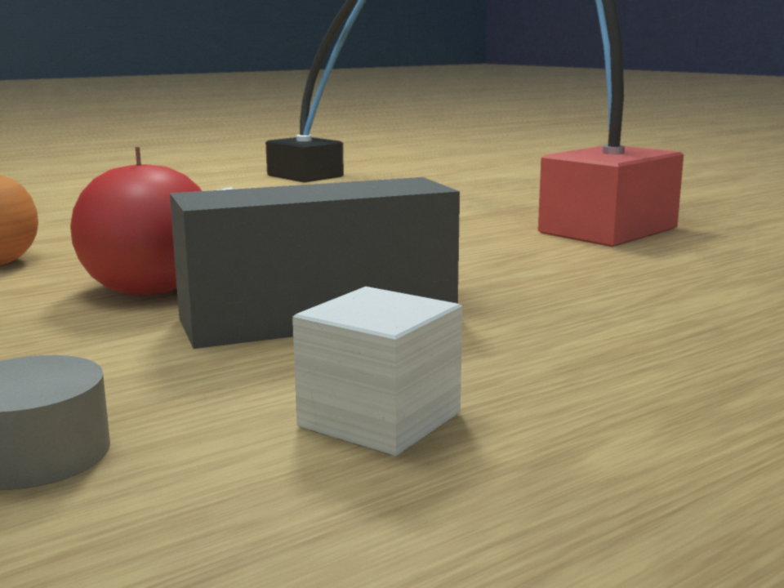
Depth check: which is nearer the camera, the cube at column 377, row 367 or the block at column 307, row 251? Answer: the cube
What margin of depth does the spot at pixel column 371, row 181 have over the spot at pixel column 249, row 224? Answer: 0.062 meters
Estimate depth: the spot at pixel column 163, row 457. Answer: 0.313 meters
